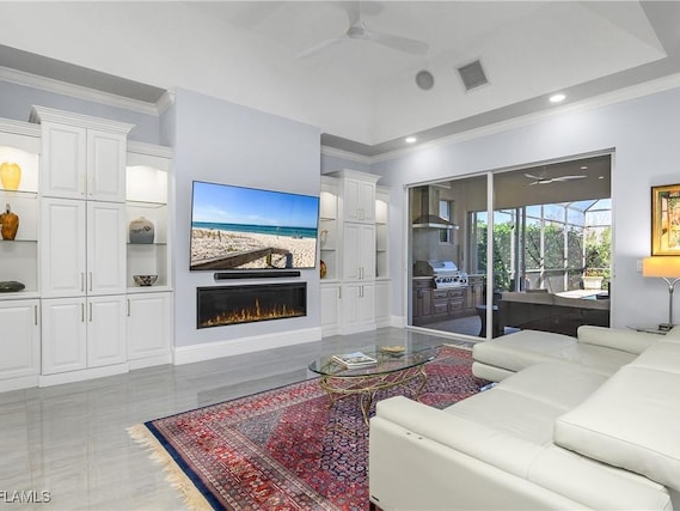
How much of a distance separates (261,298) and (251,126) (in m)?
2.23

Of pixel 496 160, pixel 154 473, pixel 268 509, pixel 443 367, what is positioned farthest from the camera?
pixel 496 160

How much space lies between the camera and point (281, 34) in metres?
4.91

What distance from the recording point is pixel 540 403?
87.5 inches

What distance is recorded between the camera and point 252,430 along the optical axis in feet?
9.30

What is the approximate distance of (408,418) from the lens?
1.64 m

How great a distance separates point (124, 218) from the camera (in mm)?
4330

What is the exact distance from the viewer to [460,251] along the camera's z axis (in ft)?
20.2

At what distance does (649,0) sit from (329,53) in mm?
3436

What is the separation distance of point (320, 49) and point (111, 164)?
8.02 ft

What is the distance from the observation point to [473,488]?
1338 mm

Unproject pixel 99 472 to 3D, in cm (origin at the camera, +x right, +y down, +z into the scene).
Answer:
(-137, 124, 234)

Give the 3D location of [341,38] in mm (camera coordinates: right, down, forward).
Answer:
(15, -2085, 3889)

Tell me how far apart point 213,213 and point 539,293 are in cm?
429

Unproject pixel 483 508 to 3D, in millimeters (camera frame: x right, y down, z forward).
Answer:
(472, 827, 1313)

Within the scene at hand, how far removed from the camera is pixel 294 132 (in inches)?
220

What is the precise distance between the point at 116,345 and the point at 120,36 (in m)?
3.17

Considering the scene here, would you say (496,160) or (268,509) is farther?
(496,160)

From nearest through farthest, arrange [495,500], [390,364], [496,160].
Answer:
1. [495,500]
2. [390,364]
3. [496,160]

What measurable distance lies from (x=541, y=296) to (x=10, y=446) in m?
5.51

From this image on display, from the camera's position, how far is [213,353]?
486 centimetres

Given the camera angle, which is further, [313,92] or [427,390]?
[313,92]

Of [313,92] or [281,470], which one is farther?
[313,92]
